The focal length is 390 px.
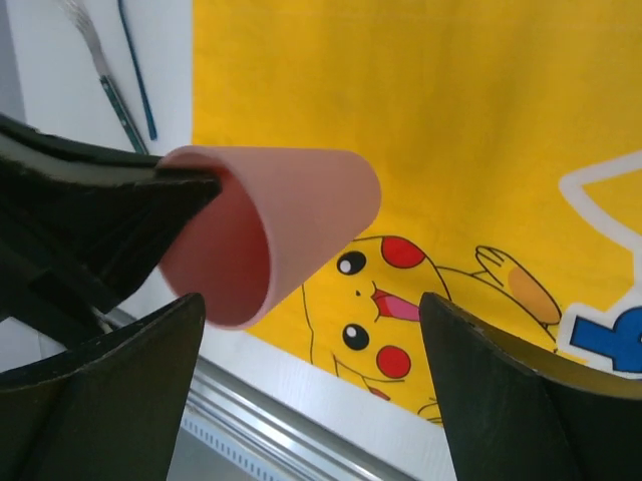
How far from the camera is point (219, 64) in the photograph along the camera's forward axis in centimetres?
38.5

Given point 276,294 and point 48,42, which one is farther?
point 48,42

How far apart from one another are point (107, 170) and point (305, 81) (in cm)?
22.6

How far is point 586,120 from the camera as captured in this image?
0.25 m

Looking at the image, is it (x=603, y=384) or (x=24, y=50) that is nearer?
(x=603, y=384)

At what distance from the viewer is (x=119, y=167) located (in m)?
0.17

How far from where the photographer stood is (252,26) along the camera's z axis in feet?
1.17

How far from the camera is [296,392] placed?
462mm

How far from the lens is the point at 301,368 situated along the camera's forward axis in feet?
1.46

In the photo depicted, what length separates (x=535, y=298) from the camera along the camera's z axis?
0.30 meters

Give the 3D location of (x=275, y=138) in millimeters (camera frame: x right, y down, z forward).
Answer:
(-43, -101, 376)

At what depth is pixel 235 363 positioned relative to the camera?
503mm

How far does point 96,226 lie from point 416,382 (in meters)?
0.31

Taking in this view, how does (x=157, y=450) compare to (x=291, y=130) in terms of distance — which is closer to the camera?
(x=157, y=450)

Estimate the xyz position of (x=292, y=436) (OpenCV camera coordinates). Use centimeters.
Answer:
(-3.5, 24.1, 48.9)

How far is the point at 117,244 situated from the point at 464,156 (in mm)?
243

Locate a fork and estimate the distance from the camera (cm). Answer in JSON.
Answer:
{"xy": [100, 70], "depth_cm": 46.9}

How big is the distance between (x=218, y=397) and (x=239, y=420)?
43 mm
